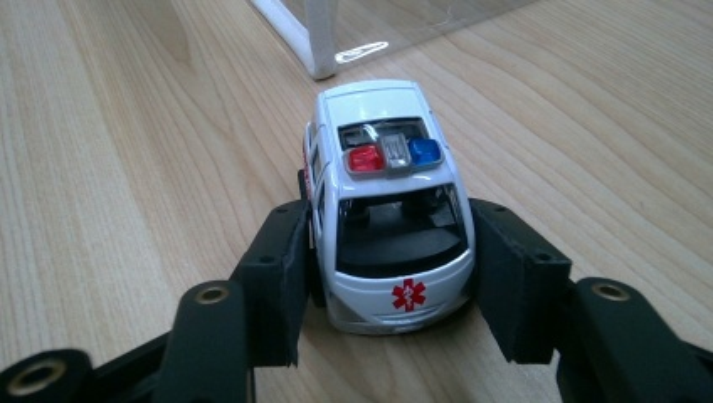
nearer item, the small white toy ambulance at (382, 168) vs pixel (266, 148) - The small white toy ambulance at (382, 168)
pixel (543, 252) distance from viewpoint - 0.068 m
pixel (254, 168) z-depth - 0.131 m
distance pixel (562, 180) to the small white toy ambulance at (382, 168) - 0.082 m
